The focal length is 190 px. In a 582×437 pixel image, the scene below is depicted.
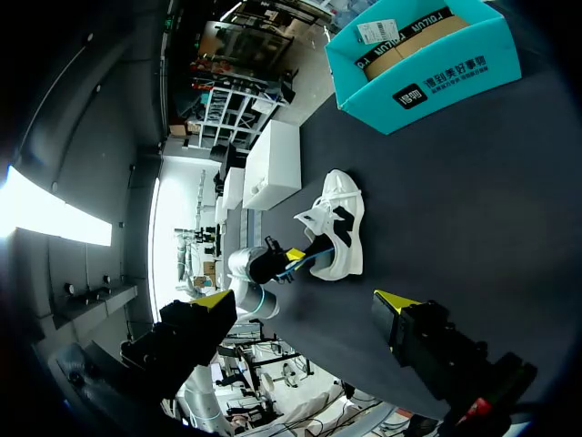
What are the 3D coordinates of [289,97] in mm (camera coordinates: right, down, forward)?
(-262, -2192, 2797)

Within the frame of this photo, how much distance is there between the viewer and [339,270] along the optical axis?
42.7 centimetres

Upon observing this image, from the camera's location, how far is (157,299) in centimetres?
348.1

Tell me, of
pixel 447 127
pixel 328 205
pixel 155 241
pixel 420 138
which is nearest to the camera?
pixel 447 127

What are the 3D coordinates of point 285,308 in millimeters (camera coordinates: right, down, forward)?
(-88, 376, 794)

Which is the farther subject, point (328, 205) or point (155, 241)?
point (155, 241)

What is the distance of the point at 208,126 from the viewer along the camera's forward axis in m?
3.96

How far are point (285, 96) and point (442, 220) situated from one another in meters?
3.37

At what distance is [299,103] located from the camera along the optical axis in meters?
2.59

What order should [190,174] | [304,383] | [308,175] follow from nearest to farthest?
1. [308,175]
2. [304,383]
3. [190,174]

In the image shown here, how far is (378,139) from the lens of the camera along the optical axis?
421 millimetres

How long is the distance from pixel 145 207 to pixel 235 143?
292.0cm

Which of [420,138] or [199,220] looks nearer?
[420,138]

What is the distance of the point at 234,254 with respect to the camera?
2.108ft

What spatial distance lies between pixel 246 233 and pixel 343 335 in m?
1.17

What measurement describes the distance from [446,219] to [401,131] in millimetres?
225

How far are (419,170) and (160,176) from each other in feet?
18.14

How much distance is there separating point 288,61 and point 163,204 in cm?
461.2

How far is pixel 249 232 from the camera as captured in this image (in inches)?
55.29

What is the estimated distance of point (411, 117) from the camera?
1.041ft

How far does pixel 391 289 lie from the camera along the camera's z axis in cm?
36.9

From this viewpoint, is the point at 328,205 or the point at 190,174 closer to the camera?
the point at 328,205

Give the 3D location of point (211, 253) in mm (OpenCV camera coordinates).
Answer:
(-2151, 681, 4001)
